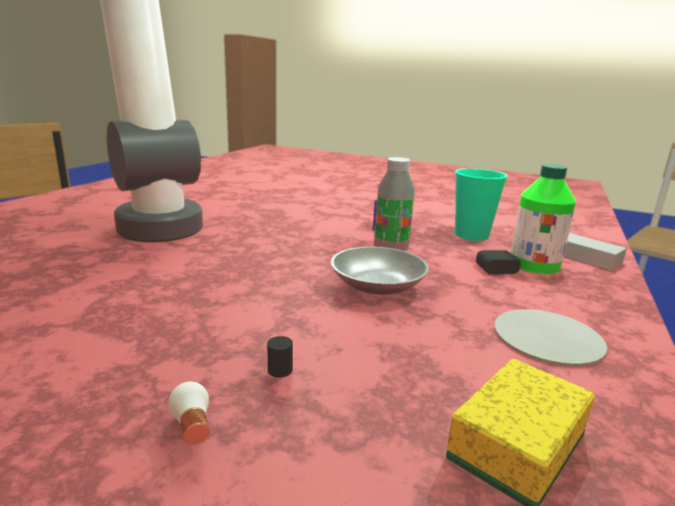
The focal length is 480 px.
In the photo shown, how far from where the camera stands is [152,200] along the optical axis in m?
0.667

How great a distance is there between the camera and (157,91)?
2.101 feet

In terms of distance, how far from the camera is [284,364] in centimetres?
38.3

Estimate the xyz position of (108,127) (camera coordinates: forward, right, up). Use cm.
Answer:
(65.4, -31.4, 17.2)

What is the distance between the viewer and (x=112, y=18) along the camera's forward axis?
0.613 metres

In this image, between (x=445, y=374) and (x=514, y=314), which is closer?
(x=445, y=374)

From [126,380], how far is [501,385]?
0.282 metres

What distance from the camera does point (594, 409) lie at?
36.6cm

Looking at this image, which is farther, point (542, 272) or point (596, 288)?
point (542, 272)

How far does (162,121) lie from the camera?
25.52 inches

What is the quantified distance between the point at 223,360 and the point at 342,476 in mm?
157

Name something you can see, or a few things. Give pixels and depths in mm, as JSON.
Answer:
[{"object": "cup", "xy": [477, 201], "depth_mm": 702}, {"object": "bowl", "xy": [379, 269], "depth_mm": 594}, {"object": "cap", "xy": [279, 357], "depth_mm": 379}, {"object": "coaster", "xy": [550, 338], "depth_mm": 456}]

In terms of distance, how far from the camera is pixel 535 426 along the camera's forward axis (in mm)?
292

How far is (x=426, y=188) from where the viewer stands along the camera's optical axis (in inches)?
41.52

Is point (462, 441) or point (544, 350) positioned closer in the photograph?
point (462, 441)

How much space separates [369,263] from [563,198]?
251mm

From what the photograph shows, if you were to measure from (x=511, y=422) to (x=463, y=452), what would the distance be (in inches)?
1.40

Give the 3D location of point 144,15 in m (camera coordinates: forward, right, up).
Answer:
(0.621, -0.251, 0.309)
